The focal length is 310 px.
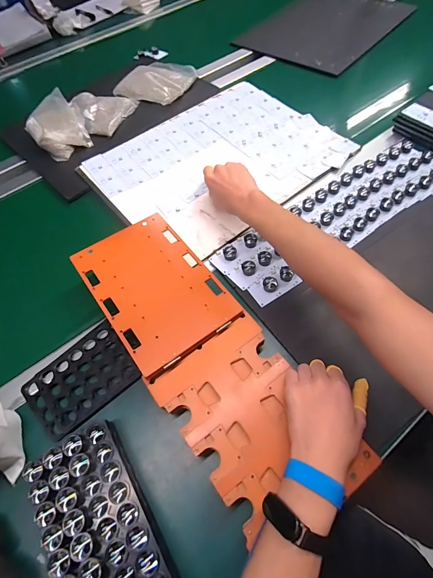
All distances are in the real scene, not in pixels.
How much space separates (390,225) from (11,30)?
50.62 inches

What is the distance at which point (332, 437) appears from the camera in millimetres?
320

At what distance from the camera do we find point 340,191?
0.587 meters

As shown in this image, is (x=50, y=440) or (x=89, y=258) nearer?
(x=50, y=440)

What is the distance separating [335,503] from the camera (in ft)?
0.952

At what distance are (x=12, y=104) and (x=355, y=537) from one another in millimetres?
1387

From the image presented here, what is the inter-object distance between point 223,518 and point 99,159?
682 mm

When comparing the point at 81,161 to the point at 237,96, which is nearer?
the point at 81,161

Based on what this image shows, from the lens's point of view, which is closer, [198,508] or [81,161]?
[198,508]

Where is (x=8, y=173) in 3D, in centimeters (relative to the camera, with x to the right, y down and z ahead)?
(-47.5, -26.3, 71.0)

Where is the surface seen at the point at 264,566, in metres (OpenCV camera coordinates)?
(0.043, 0.248, 0.278)

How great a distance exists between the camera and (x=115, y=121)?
28.60 inches

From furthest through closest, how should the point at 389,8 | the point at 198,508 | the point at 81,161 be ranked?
the point at 389,8 → the point at 81,161 → the point at 198,508

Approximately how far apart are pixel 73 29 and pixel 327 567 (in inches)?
59.28

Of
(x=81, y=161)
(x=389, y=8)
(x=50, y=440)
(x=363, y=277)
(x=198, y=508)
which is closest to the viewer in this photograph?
(x=363, y=277)

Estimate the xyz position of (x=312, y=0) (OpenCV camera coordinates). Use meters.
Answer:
(0.317, -0.953, 1.026)

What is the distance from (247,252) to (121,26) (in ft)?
3.583

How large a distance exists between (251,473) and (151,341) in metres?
0.197

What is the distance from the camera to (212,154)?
66.5cm

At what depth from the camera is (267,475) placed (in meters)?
0.348

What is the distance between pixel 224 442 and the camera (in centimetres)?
36.8

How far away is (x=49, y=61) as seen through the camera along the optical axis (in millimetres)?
1024

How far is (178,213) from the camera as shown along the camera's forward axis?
0.589 m
